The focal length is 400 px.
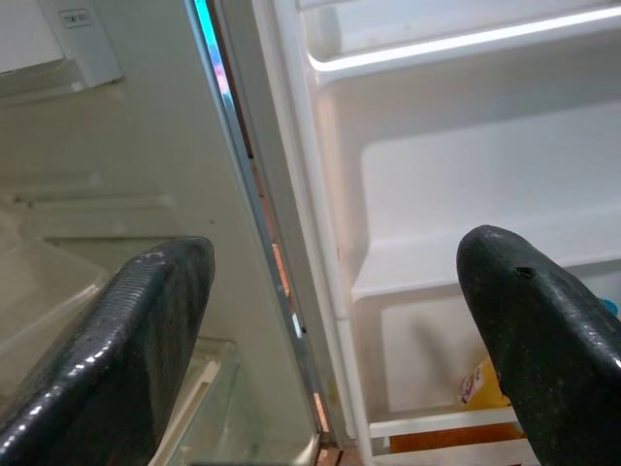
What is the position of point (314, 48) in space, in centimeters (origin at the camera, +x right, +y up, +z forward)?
(0.2, 14.1, 30.3)

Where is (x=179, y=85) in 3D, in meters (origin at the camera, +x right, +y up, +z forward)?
(-0.120, 0.132, 0.358)

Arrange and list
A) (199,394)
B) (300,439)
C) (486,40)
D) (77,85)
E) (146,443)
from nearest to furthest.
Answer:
(146,443) → (486,40) → (77,85) → (199,394) → (300,439)

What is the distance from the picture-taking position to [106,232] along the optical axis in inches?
19.44

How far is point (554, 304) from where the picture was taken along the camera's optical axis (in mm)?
65

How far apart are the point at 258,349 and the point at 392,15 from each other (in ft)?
1.440

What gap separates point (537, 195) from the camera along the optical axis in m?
0.389

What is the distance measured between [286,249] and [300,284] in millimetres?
53

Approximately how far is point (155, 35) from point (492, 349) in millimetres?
358

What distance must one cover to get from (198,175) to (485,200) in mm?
294

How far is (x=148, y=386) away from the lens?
0.214 ft

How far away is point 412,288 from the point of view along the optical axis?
37.4cm

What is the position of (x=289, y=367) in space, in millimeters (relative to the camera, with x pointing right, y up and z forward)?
(-32, -194, 564)

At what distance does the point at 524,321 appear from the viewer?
0.073m

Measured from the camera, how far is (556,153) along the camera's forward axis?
1.204 feet

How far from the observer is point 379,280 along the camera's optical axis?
15.16 inches

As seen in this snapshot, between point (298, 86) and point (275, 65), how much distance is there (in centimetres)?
2.1

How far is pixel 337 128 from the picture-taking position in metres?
0.355

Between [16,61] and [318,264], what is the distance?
274 mm

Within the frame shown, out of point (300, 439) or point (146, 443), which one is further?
point (300, 439)

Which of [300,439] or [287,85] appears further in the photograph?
[300,439]

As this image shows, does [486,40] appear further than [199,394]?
No

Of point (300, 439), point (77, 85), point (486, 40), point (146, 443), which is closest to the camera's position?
point (146, 443)
